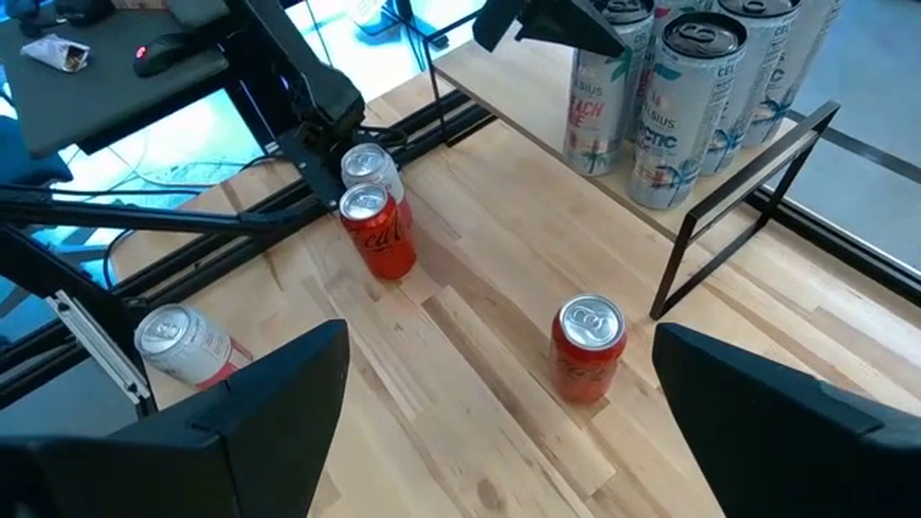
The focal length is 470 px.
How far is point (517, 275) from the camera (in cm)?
58.1
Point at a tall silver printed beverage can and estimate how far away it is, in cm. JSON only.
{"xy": [701, 43], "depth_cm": 31.1}
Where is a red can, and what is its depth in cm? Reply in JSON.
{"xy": [369, 215], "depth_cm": 50.7}
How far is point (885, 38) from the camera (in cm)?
203.2
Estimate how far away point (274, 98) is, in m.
0.986
